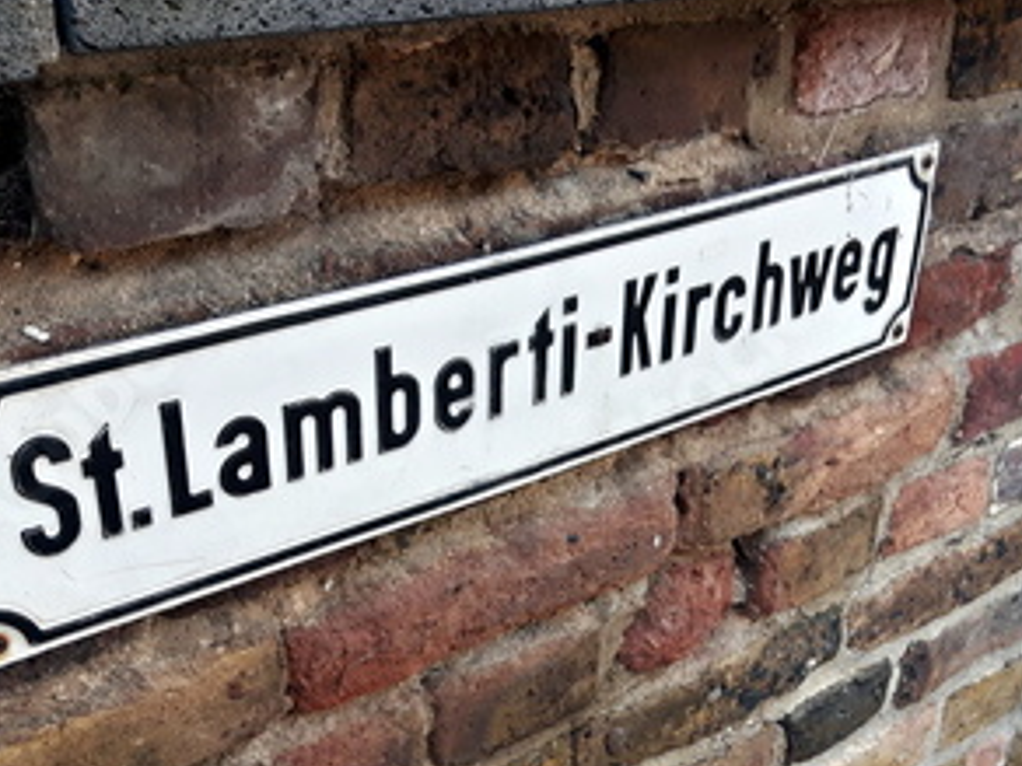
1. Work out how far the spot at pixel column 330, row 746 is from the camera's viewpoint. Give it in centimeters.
about 94.7 cm
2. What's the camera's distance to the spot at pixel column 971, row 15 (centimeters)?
about 104.8 cm
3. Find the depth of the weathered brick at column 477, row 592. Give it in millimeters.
about 965 mm
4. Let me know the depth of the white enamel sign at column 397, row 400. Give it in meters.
about 0.853 m
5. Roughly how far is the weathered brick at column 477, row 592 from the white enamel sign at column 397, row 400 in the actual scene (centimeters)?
about 15.0 cm
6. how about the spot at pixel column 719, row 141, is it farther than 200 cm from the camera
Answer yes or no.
no
